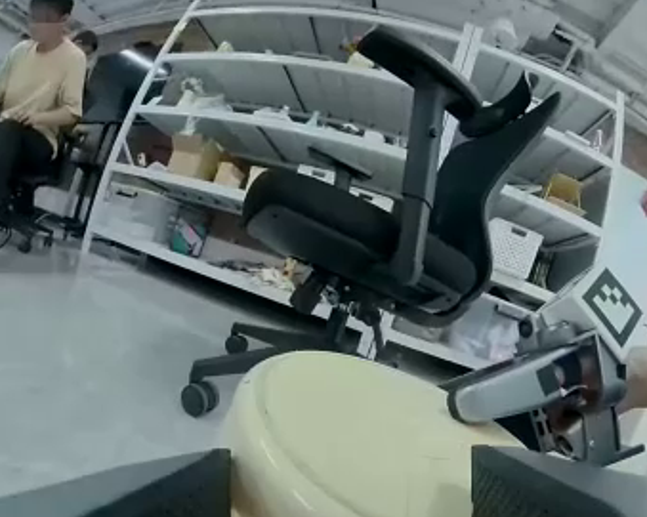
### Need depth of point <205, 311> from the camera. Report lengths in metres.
The depth is 1.293 m.

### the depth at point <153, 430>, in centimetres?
Roughly 39.9 cm from the viewpoint.

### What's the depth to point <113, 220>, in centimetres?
171.5 cm.

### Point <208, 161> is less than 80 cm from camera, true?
Nope

